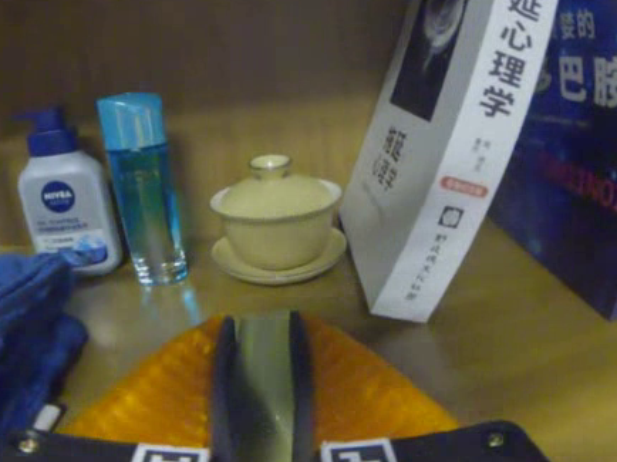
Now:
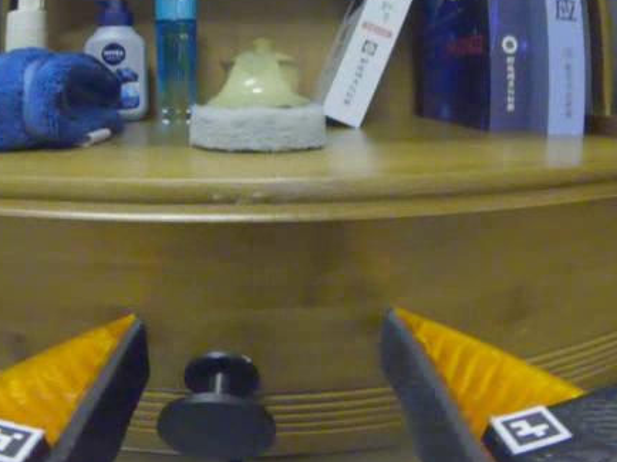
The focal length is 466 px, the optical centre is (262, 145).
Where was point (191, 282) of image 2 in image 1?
out of view
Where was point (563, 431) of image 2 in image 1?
on the gripper
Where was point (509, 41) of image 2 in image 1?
out of view
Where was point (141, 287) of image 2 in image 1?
out of view
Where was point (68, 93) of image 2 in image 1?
out of view
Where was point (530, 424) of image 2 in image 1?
on the gripper
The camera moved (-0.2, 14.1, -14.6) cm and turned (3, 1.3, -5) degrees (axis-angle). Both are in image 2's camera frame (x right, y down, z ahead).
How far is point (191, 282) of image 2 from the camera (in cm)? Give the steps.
Match in image 1: out of view, so can't triangulate
Estimated depth ≈ 14.9 cm
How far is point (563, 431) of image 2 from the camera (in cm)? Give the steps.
Match in image 1: it moves with the camera, so can't triangulate
Estimated depth ≈ 5.9 cm
